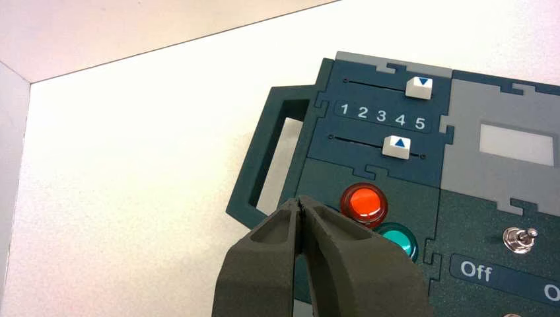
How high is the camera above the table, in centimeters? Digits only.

29.4

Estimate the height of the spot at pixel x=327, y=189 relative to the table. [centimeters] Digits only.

8.8

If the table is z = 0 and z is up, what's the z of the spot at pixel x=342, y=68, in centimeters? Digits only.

9.0

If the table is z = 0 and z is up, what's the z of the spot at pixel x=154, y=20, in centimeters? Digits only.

4.4

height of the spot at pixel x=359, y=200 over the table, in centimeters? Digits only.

9.6

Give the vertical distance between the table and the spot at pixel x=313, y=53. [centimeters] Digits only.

0.0

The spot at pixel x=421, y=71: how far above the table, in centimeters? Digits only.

8.9

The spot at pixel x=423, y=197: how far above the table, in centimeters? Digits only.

8.7

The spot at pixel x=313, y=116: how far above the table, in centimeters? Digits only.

8.9

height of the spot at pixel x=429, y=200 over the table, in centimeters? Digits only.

8.7

